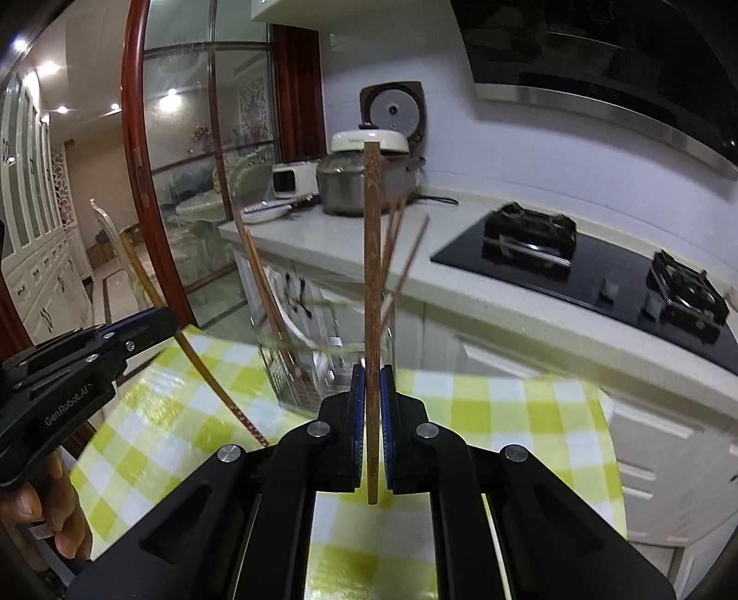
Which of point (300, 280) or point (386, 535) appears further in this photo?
point (300, 280)

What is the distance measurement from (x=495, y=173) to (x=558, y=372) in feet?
2.270

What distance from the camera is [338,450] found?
73 millimetres

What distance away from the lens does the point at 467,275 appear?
46.9cm

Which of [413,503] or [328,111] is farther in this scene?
[328,111]

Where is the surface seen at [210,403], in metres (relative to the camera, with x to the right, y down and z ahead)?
(-0.253, 0.154, 0.378)

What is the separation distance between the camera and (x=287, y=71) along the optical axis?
3.008 ft

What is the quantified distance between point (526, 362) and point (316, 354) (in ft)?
1.186

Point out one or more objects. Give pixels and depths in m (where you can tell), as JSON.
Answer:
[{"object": "black gas hob", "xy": [595, 273], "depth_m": 0.451}, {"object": "wire utensil basket", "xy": [305, 365]}, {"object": "darker chopstick", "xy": [372, 259]}]

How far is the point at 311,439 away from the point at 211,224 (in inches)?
46.65

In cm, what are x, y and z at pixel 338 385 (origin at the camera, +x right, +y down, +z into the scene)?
(-3.6, 8.8, 30.3)

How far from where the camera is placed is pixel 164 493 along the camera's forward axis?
0.236 meters

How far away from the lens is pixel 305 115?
42.11 inches

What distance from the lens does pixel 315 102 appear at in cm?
101.7

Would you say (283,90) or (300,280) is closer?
(300,280)

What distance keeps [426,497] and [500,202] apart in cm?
87.8

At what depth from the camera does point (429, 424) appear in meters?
0.083

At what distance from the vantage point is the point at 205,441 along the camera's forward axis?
317 mm
